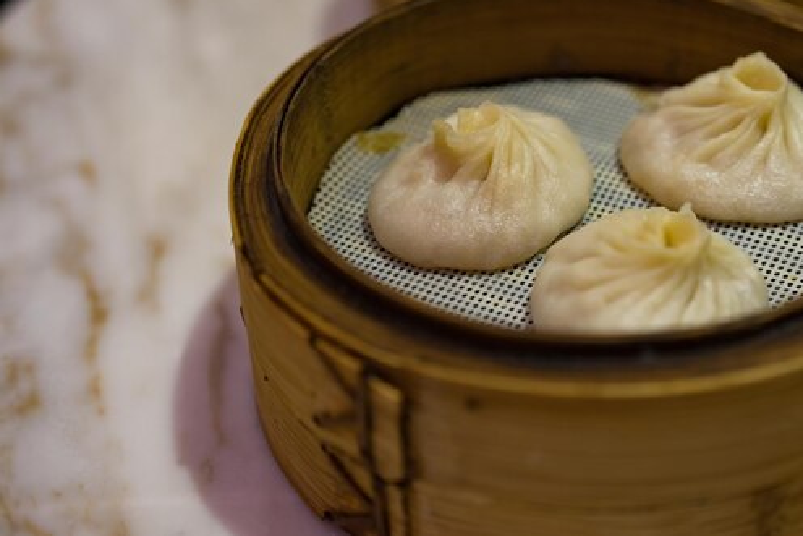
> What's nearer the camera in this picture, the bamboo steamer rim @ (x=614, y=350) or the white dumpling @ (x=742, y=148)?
the bamboo steamer rim
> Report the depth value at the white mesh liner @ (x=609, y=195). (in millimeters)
about 461 mm
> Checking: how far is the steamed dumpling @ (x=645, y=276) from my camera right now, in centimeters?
about 40.1 cm
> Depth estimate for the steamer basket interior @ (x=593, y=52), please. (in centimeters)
about 50.1 cm
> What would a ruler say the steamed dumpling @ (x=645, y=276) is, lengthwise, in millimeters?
about 51 mm
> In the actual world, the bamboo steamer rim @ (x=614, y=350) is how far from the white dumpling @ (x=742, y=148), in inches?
about 4.1 in
